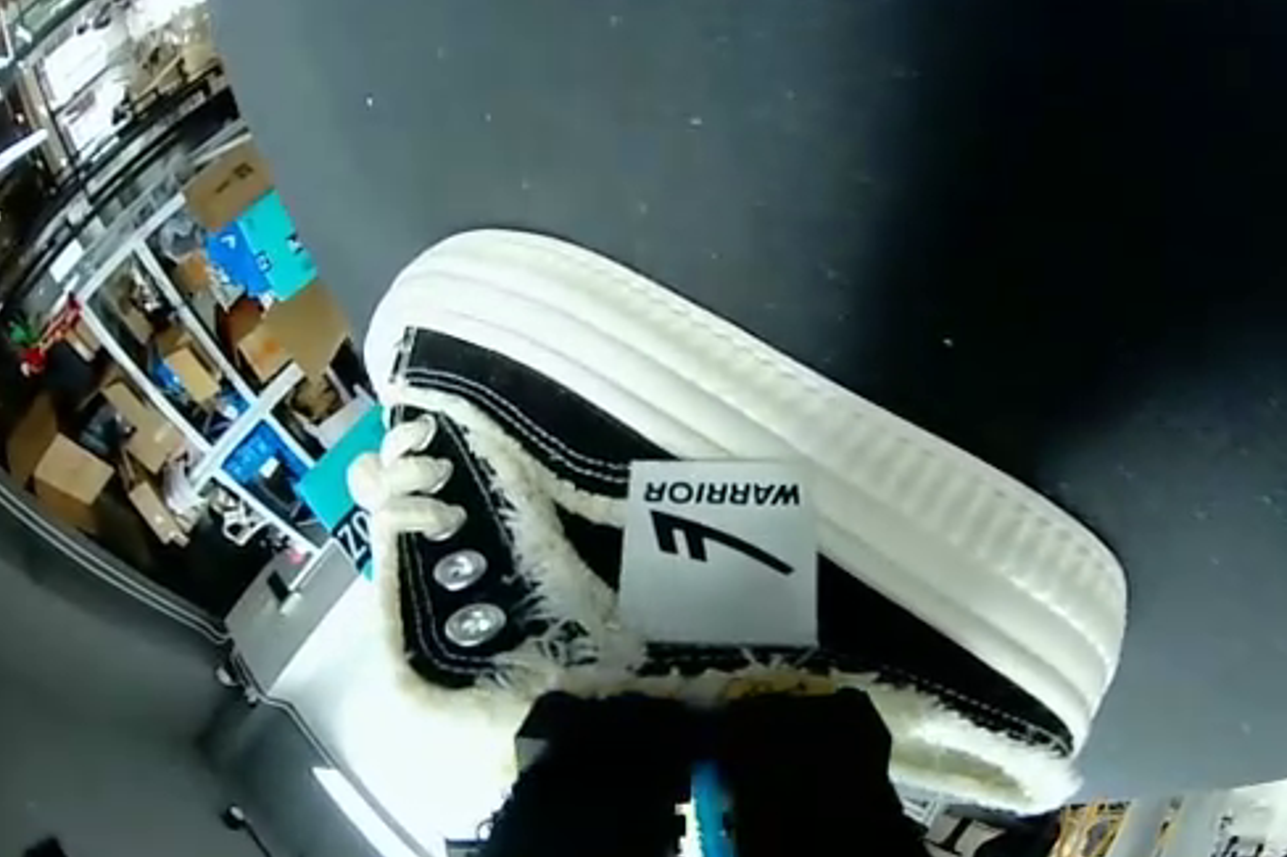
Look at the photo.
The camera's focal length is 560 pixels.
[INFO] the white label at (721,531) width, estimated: 0.04 metres.
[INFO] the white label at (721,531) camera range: 0.10 metres.
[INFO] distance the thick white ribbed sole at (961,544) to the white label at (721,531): 0.05 metres.
